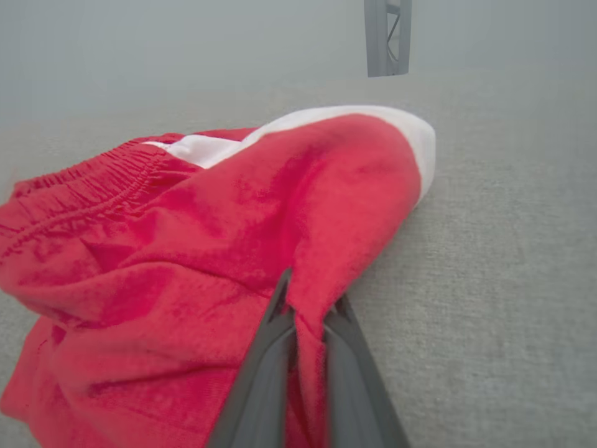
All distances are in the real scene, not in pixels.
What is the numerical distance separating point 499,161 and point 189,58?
618mm

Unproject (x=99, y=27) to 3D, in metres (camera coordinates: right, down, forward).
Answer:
(-0.375, -0.370, 0.599)

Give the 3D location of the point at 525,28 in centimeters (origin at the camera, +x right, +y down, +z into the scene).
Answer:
(34.7, -29.9, 47.0)

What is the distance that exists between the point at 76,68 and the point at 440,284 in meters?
0.841

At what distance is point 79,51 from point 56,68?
0.086m

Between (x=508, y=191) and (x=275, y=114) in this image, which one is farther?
(x=275, y=114)

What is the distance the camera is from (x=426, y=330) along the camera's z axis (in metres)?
0.110

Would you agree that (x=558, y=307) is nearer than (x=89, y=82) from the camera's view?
Yes

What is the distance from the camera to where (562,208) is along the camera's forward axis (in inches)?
5.35

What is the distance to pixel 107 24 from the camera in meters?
0.593

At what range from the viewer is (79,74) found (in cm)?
68.0

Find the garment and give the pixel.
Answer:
(207, 248)

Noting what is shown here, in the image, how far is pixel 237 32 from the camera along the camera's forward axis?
1.848 ft

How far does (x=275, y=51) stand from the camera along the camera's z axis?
1.886ft

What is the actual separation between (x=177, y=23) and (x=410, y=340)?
2.173ft

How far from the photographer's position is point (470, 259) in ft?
0.415

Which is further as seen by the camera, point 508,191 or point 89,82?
point 89,82

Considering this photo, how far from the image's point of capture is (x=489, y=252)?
0.127 metres
